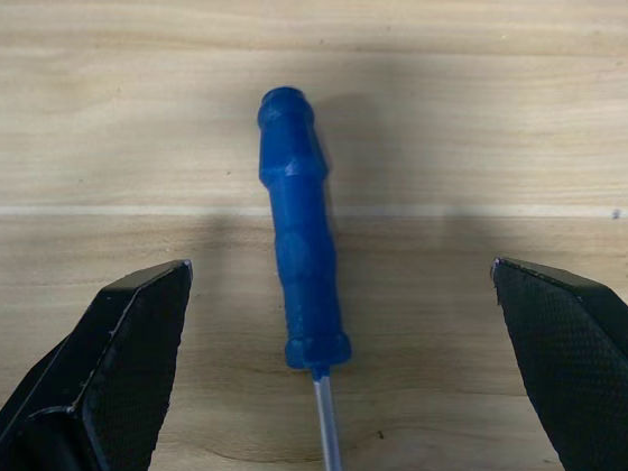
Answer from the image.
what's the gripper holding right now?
Nothing, the jaws are open and empty.
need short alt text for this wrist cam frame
Screwdriver on a wood-grain surface between open gripper jaws
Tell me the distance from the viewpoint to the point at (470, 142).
Around 16.2 cm.
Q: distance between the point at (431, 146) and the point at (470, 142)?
Around 1.5 cm.
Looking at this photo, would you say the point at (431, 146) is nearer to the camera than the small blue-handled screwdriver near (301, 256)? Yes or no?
No.
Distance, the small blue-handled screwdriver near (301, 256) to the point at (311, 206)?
Around 1.5 cm.
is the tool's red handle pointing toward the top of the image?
Yes, but the handle is blue.
